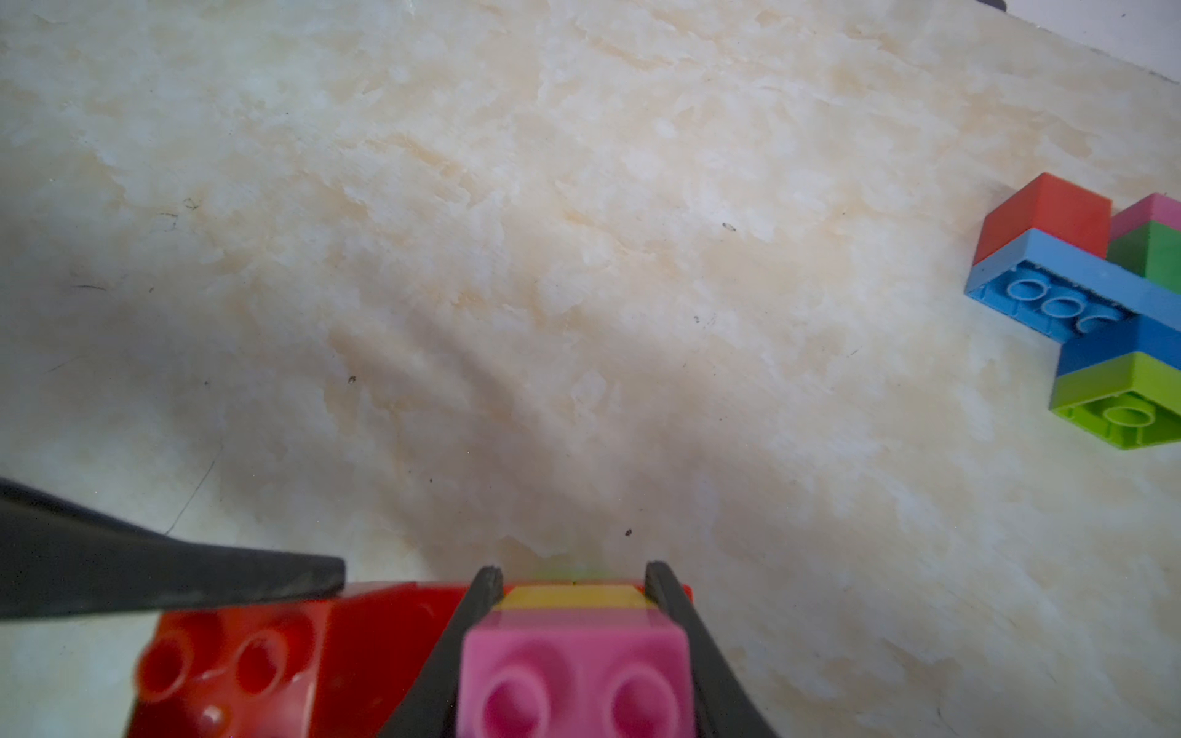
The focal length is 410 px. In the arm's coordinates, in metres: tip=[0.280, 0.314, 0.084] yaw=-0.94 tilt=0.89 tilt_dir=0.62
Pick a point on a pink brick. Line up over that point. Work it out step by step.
Pink brick: at (576, 678)
Spot straight below the gripper: (577, 591)
Gap right in the picture: about 0.000 m
Gap up in the picture: about -0.007 m
Picture right, in the arm's axes = (cos(yaw), sin(yaw)) = (cos(-0.94), sin(-0.94)) = (0.590, -0.808)
Picture up, in the arm's axes = (-sin(yaw), cos(yaw)) = (0.808, 0.590)
Move = gap right * picture right + gap up * picture up = 0.000 * (0.590, -0.808) + (-0.007) * (0.808, 0.590) = (-0.006, -0.004) m
Goal = tip + move = (0.280, 0.314) + (-0.006, -0.004) = (0.274, 0.310) m
Distance to move = sqrt((-0.006)^2 + (-0.004)^2) = 0.007 m
Lined up already (within 0.02 m)? 0.007 < 0.02, so yes
